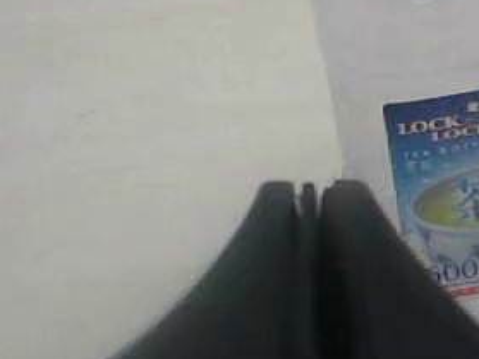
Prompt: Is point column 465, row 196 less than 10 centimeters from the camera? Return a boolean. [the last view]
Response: false

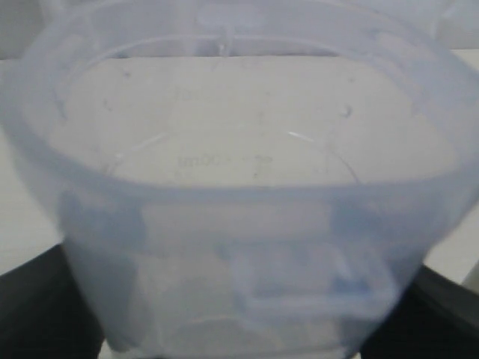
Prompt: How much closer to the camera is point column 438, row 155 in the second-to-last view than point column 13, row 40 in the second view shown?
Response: 14.0 centimeters

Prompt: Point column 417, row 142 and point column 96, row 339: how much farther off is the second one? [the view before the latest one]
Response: 9.6 centimeters

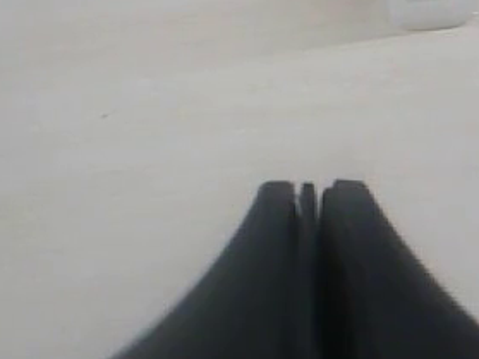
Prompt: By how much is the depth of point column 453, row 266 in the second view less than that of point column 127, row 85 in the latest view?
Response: 27.9 centimeters

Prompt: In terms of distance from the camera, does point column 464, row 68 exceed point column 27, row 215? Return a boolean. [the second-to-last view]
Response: true

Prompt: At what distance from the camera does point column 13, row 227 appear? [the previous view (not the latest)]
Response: 24.0 centimeters

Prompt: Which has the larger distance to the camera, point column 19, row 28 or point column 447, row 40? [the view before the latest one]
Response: point column 447, row 40

